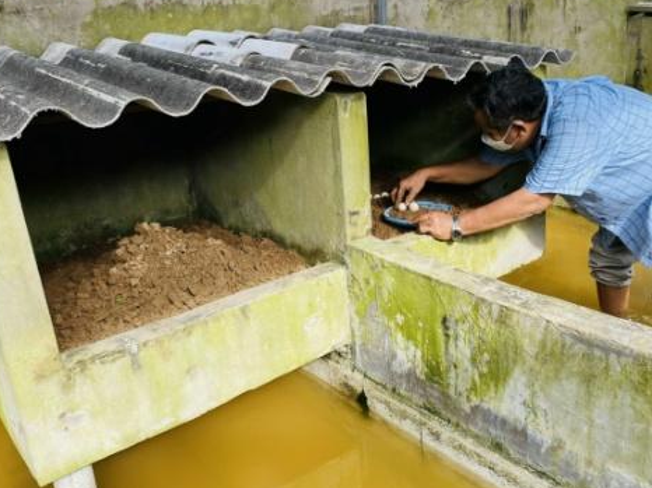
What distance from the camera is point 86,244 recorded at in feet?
14.1

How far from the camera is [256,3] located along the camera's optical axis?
14.7ft

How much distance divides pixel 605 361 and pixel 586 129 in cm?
116

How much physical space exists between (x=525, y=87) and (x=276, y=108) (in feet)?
4.26

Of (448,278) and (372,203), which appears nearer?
(448,278)

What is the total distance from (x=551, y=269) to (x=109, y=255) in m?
3.40

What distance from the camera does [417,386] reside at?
11.4 ft

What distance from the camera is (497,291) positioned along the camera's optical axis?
2949mm

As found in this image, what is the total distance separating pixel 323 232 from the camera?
3694 millimetres

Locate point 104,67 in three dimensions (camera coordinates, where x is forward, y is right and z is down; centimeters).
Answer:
(319, -102, -81)

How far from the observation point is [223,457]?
12.6 ft

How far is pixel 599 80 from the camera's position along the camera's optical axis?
338cm

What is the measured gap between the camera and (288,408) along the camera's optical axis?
413cm

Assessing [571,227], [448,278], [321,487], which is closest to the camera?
[448,278]

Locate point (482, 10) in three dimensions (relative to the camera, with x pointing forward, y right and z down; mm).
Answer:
(6009, 1400, -2097)

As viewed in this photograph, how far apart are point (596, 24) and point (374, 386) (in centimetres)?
538

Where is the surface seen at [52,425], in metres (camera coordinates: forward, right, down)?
(2.90, -1.13, 0.75)

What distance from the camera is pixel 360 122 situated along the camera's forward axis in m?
3.34

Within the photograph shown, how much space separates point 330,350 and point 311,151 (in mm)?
1104

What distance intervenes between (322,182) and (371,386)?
1182 mm

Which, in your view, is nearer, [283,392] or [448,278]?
[448,278]

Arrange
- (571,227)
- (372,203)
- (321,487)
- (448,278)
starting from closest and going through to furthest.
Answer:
(448,278) < (321,487) < (372,203) < (571,227)
